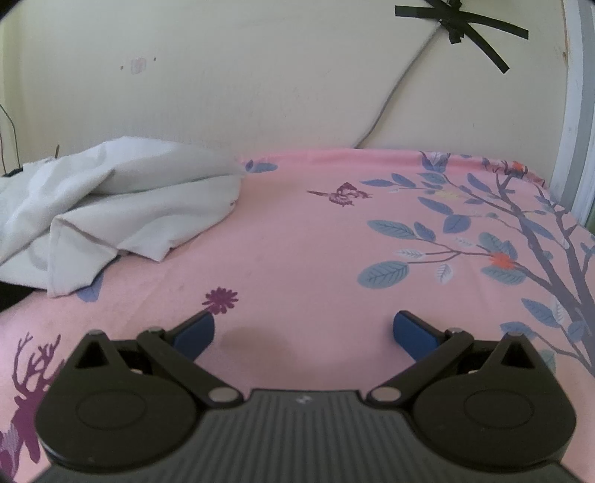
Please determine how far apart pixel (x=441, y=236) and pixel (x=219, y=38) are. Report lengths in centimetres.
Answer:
I get 43.5 centimetres.
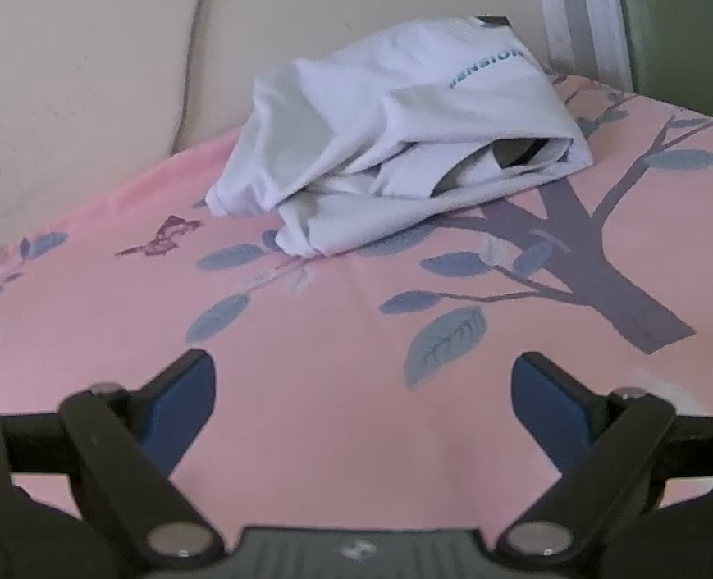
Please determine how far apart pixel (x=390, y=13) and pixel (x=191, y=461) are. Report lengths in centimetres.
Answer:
I get 47.7 centimetres.
